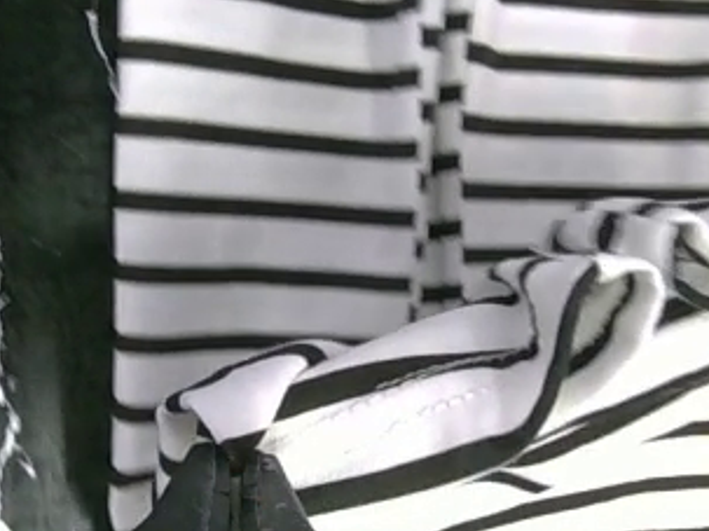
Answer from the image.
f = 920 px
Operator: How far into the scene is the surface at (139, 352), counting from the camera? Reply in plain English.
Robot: Looks like 0.24 m.
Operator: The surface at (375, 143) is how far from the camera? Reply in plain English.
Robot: The depth is 0.26 m.
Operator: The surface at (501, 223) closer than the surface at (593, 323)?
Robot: No
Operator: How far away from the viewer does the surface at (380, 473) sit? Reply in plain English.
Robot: 0.16 m or so.
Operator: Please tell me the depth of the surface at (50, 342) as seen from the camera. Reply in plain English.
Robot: 0.24 m or so.
